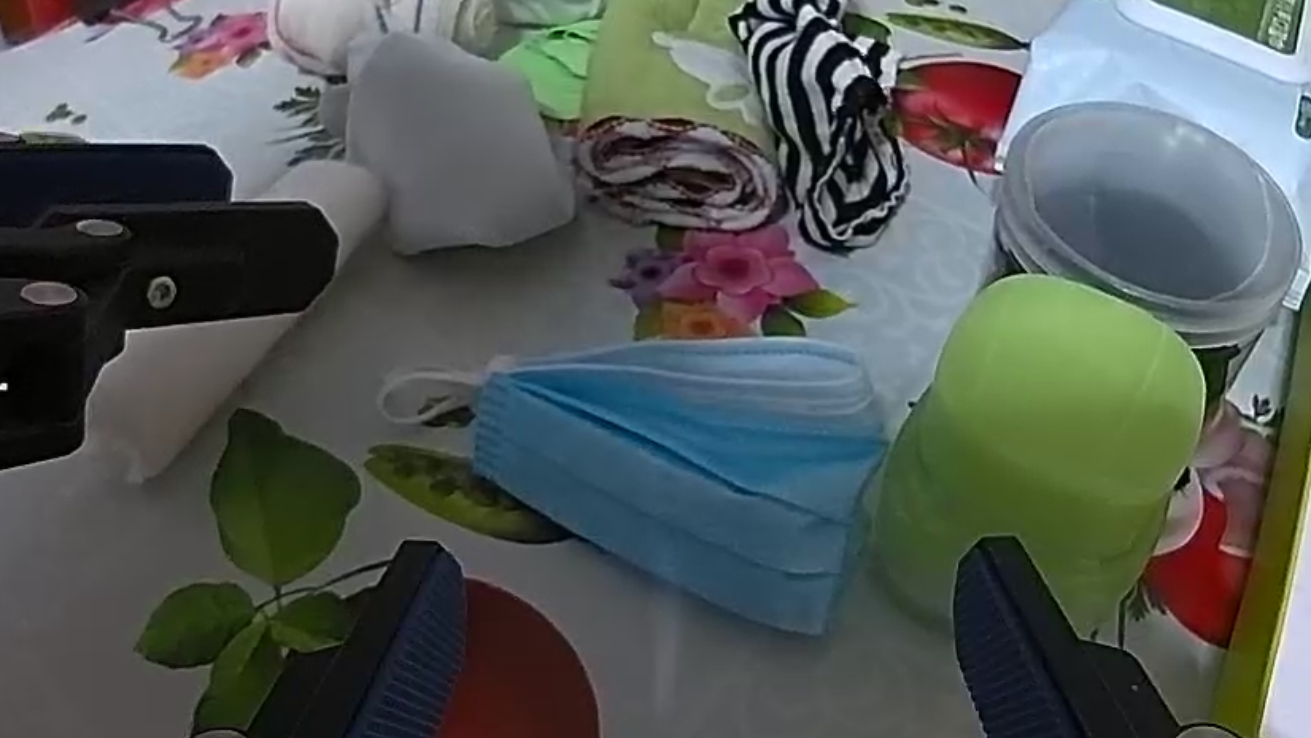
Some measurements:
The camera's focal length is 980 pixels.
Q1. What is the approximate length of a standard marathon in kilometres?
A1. About 42.2 kilometres

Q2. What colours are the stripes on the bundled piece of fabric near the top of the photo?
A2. The stripes on the fabric are black and white.

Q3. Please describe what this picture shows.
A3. The picture shows a table covered with a patterned cloth, on which lie a pleated face mask, a rounded cylindrical object, a translucent tub and several pieces of fabric, with open gripper jaws in the foreground.

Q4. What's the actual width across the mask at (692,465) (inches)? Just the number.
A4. 1.9

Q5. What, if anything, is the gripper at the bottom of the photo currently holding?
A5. The gripper is not holding anything, as its jaws are open and nothing is clasped between them.

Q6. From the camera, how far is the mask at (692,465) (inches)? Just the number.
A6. 7.2

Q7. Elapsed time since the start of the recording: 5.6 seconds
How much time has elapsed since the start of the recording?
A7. The elapsed time is 5.6 seconds.

